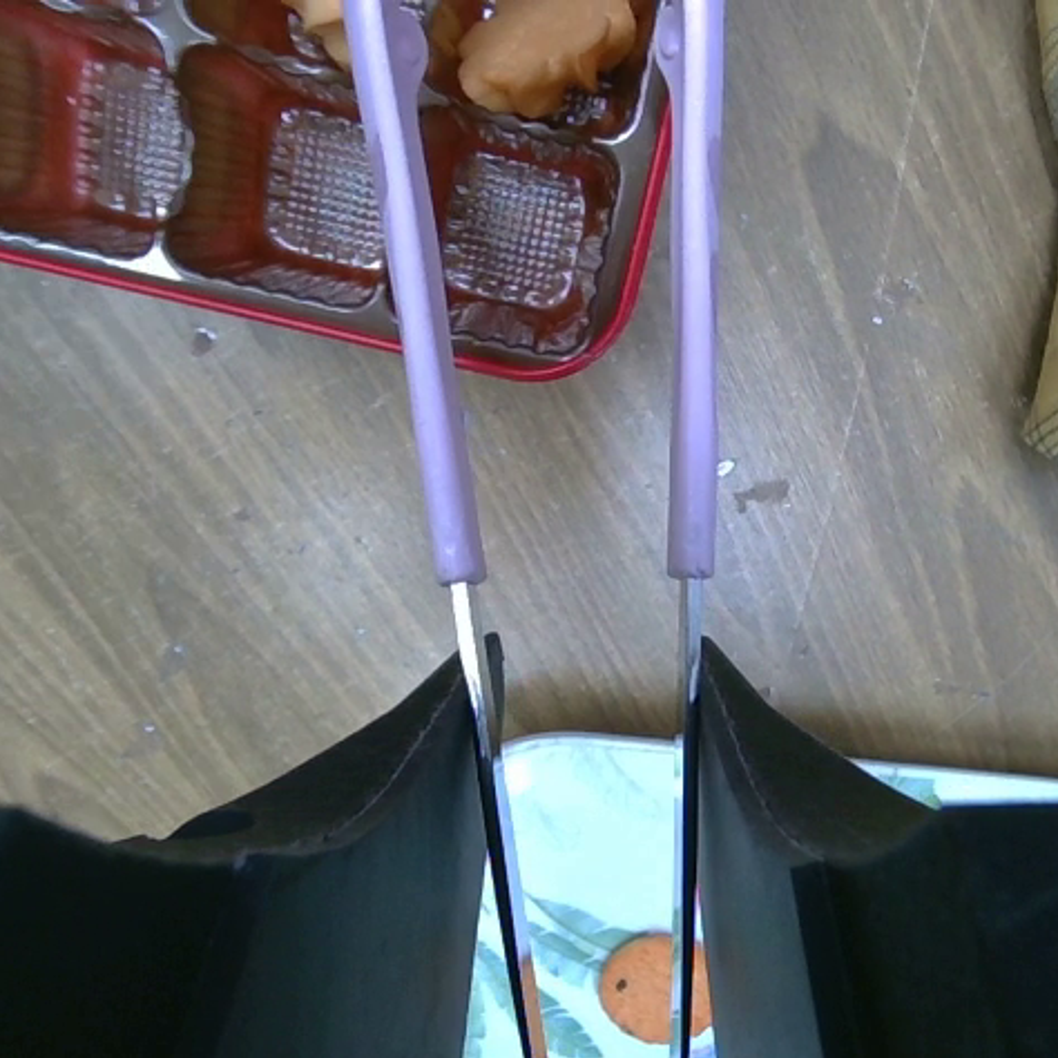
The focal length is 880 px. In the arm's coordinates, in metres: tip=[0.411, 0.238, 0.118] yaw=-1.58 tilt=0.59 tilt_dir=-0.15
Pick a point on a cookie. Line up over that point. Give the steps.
Cookie: at (543, 50)
Going straight down, the gripper lands at: (568, 508)
Offset right in the image ≈ -0.004 m
Offset up in the image ≈ 0.106 m
Image right, in the arm's axes = (cos(yaw), sin(yaw)) = (cos(-1.58), sin(-1.58)) = (-0.009, -1.000)
Image up, in the arm's axes = (-sin(yaw), cos(yaw)) = (1.000, -0.009)
Move = offset right × image right + offset up × image up = -0.004 × (-0.009, -1.000) + 0.106 × (1.000, -0.009) = (0.106, 0.003) m
Target = tip + move = (0.411, 0.238) + (0.106, 0.003) = (0.517, 0.241) m
Length of the move = √(0.106² + 0.003²) = 0.106 m
Lined up before the move (within 0.02 m)? 0.106 ≥ 0.02, so no
